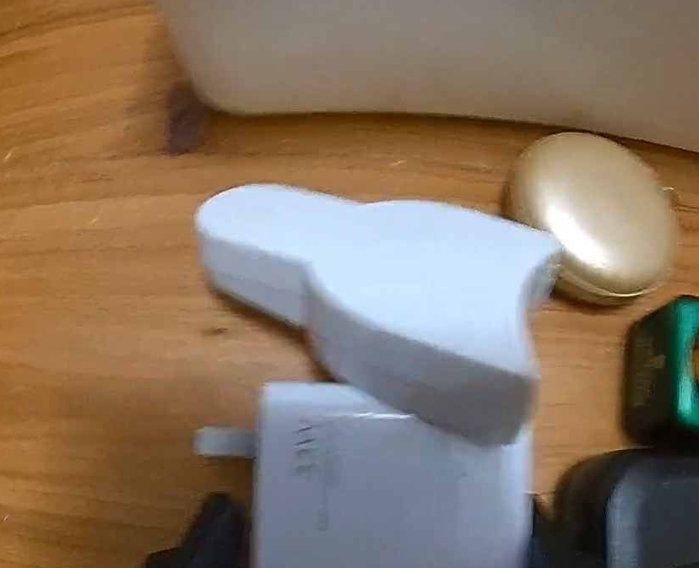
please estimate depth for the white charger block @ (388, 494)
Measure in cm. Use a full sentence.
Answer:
Seen from the camera, the white charger block @ (388, 494) lies at a depth of 9.2 cm.
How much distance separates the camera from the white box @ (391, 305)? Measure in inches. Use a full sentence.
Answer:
The range from the camera to the white box @ (391, 305) is 3.6 in.
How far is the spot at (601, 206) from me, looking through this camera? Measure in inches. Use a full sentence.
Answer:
The camera is separated from the spot at (601, 206) by 5.1 in.
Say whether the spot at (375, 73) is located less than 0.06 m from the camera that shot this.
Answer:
Nope
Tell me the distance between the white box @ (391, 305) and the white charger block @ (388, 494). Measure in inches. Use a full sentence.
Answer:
The real-world distance between the white box @ (391, 305) and the white charger block @ (388, 494) is approximately 1.4 in.
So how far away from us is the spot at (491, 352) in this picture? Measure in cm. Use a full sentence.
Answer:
Looking through the camera, the spot at (491, 352) is about 8.4 cm away.
